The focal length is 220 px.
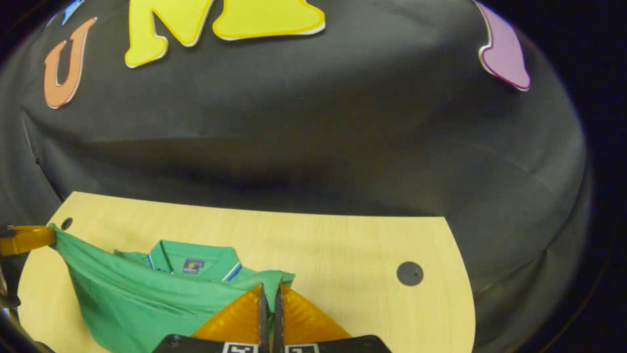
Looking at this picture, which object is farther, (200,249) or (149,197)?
(149,197)

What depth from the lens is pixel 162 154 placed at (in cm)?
34.4

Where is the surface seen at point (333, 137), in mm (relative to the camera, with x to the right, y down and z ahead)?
(32, -68, 322)

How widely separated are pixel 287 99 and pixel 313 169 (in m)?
0.144

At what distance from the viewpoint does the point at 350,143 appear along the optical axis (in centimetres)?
32.8

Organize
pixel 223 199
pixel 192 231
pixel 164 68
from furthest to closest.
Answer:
pixel 223 199
pixel 192 231
pixel 164 68

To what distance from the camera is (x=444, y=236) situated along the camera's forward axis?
1.267ft

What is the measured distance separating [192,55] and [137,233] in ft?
1.315

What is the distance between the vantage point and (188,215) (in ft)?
1.246

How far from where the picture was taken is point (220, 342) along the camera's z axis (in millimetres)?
51

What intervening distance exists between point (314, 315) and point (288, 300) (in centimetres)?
2.3

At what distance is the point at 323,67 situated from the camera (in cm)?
24.4

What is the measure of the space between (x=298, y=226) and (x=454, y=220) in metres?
0.372

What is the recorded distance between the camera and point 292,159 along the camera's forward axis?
35.3 cm

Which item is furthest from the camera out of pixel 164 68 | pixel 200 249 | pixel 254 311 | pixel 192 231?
pixel 192 231

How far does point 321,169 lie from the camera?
366 mm

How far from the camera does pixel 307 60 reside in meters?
0.239

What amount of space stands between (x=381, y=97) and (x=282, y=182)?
0.784 feet

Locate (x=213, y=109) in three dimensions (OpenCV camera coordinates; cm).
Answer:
(-15.0, -12.3, 28.8)

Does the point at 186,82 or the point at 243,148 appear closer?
the point at 186,82

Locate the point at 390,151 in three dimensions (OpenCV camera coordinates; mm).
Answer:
(128, -49, 331)

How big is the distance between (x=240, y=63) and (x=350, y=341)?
33.2 cm

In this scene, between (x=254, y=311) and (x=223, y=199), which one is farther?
(x=223, y=199)
